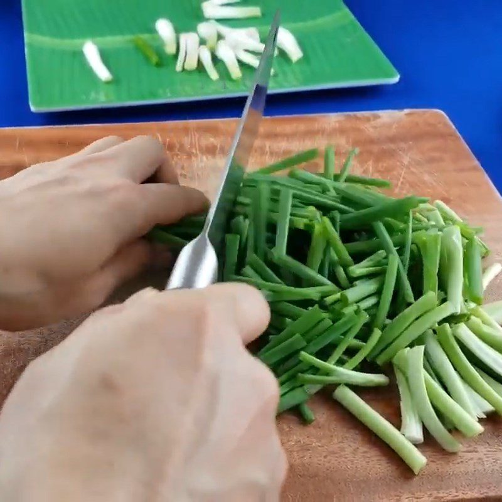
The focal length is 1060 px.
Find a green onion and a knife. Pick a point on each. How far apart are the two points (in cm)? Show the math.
Green onion: pixel (425, 400), depth: about 54.7 cm
Knife: pixel (229, 186), depth: about 57.1 cm
Difference in the image plane: about 15.2 cm
Depth difference = 57.1 - 54.7 = 2.4 cm
Total distance = sqrt(difference in the image plane^2 + depth difference^2) = sqrt(15.2^2 + 2.4^2) = 15.4 cm
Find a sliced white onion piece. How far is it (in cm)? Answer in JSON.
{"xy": [240, 30], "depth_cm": 87.1}
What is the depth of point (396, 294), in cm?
59.1
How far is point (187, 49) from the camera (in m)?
0.828
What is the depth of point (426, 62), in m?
0.893
